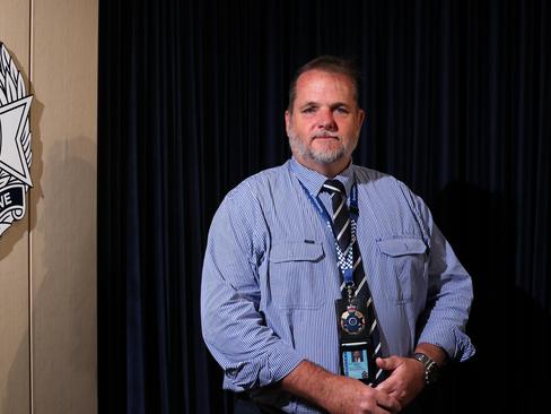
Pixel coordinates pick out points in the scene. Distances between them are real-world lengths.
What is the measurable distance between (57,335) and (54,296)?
14 centimetres

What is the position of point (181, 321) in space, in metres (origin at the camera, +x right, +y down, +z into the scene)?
(-0.38, 0.46, 2.60)

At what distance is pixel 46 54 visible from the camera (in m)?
2.15

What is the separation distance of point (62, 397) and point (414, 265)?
1322 mm

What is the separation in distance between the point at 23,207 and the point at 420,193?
4.93ft

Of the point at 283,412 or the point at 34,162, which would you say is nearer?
the point at 283,412

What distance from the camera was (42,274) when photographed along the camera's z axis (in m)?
2.13

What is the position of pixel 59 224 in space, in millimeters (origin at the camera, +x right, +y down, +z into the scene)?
(-750, 61, 2209)

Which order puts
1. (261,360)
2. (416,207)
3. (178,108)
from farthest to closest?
(178,108) > (416,207) > (261,360)

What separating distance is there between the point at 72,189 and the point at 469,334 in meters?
1.59

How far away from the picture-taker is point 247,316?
66.3 inches

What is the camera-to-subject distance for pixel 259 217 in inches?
70.5

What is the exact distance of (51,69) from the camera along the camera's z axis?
7.12 ft

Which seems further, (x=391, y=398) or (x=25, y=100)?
(x=25, y=100)

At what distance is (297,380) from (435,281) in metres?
0.61

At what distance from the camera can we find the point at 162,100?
2.57 meters

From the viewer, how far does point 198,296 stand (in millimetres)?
2670

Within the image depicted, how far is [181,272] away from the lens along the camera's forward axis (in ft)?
8.52

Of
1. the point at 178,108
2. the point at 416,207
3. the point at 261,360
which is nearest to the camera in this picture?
the point at 261,360

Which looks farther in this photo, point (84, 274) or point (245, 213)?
point (84, 274)

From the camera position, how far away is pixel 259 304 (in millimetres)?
1780

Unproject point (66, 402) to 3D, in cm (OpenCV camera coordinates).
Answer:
(-75, 70, 228)

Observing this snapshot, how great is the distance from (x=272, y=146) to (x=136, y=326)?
3.07ft
